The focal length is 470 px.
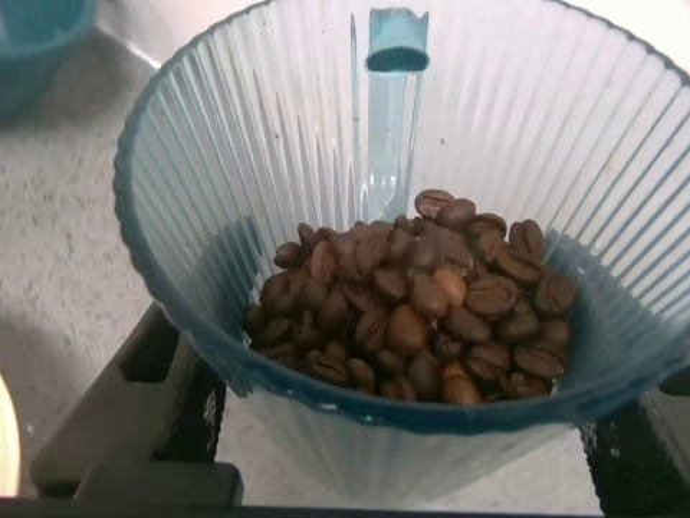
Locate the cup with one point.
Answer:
(473, 130)

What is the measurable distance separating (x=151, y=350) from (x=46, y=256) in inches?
8.48

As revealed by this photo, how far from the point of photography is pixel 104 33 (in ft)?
1.195

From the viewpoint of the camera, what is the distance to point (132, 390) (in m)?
0.077

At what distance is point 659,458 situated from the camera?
7.3 centimetres

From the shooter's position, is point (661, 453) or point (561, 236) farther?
point (561, 236)

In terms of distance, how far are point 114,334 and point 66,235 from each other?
6.7cm

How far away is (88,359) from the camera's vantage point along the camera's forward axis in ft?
0.790

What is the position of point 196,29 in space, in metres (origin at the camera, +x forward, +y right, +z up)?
(0.338, -0.107, 0.165)

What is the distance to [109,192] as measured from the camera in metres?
0.297

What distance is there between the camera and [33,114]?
29.9 cm

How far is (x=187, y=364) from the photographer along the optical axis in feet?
0.273

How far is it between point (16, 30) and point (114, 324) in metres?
0.202

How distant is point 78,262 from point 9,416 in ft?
0.418

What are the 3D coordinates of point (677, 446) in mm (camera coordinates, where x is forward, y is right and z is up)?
(70, 52, -29)

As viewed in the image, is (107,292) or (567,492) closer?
(107,292)

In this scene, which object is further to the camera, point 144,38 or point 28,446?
point 144,38

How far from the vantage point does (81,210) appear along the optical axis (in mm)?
281
